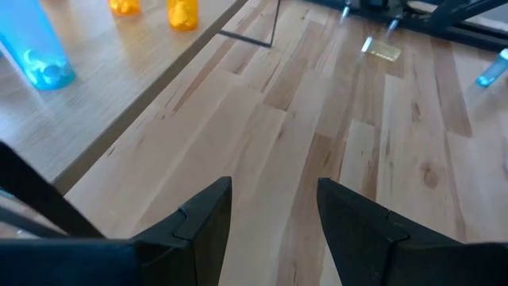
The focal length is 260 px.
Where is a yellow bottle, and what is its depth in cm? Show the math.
Location: (184, 12)
Edges: (168, 15), (198, 15)
Apparent size = 198 − 168 = 30 px
Actual size ≈ 2.2 cm
Distance = focal length × actual size ÷ apparent size = 260 × 2.2 ÷ 30 = 19.1 cm
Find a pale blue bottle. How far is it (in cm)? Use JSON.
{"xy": [28, 39], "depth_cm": 12.8}
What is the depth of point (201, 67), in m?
0.411
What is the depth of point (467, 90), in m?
0.452
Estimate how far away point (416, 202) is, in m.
0.301
